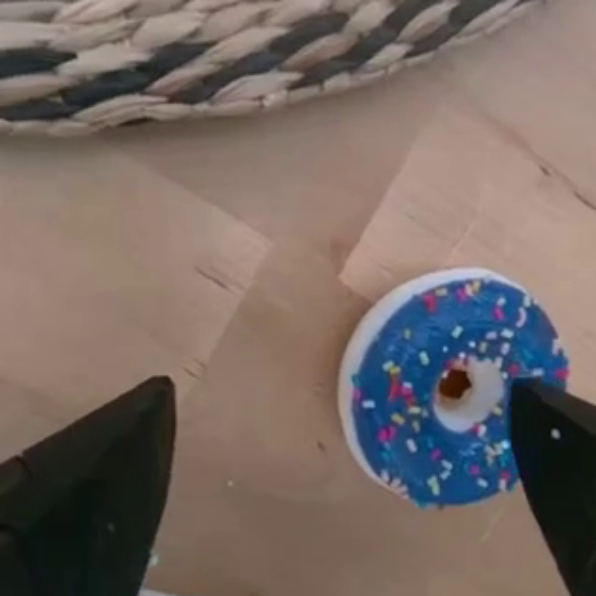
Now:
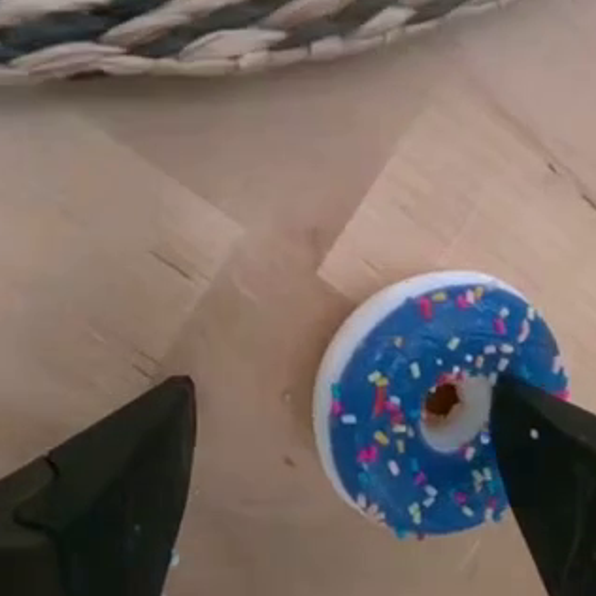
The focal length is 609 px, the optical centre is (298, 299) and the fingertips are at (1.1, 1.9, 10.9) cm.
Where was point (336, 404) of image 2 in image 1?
[357, 391]
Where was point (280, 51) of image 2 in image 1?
[297, 90]
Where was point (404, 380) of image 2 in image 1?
[415, 367]
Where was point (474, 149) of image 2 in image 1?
[473, 161]
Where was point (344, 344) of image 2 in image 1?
[362, 338]
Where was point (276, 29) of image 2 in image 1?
[293, 71]
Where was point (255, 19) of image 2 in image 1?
[275, 64]
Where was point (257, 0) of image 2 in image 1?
[275, 48]
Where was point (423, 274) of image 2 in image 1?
[430, 273]
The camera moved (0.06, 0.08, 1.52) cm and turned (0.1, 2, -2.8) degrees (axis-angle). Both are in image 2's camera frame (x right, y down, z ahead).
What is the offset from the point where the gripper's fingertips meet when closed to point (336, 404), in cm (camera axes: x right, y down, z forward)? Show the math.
In image 1: (357, 391)
Lens distortion: small
Corrected for the turn = (357, 391) rotated by (-0.1, -2, 2.8) degrees = (331, 394)
Disparity in y = 394 − 404 = -10 px
Pixels from centre = 394 − 299 = 95 px
Depth = (focal length × move down − pixels from centre × move ahead) / disparity = (609 × 0.08 − 95 × 1.52) / (-10) = (48.72 − 144.4) / (-10) = -95.68 / (-10) = 9.6 cm
Right of the camera = (x − centre x) × depth / focal length = (336 − 298) × 9.6 / 609 = 0.6 cm
Down from the camera = (y − centre y) × depth / focal length = (404 − 299) × 9.6 / 609 = 1.7 cm
Offset = (right, down, depth) − fingertips = (0.6, 1.7, 9.6) − (1.1, 1.9, 10.9) = (-0.5, -0.2, -1.3) cm
Between the fingers? yes
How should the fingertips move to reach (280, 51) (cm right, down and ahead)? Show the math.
In image 1: (297, 90)
Lens distortion: small
Corrected for the turn = (297, 90) rotated by (-0.1, -2, 2.8) degrees = (286, 91)
Disparity in y = 91 − 51 = 40 px
Pixels from centre = 91 − 299 = -208 px
Depth = (focal length × move down − pixels from centre × move ahead) / disparity = (609 × 0.08 − (-208) × 1.52) / 40 = (48.72 − (-316.16)) / 40 = 364.88 / 40 = 9.1 cm
Right of the camera = (x − centre x) × depth / focal length = (280 − 298) × 9.1 / 609 = -0.3 cm
Down from the camera = (y − centre y) × depth / focal length = (51 − 299) × 9.1 / 609 = -3.7 cm
Offset = (right, down, depth) − fingertips = (-0.3, -3.7, 9.1) − (1.1, 1.9, 10.9) = (-1.4, -5.6, -1.8) cm
Between the fingers? no
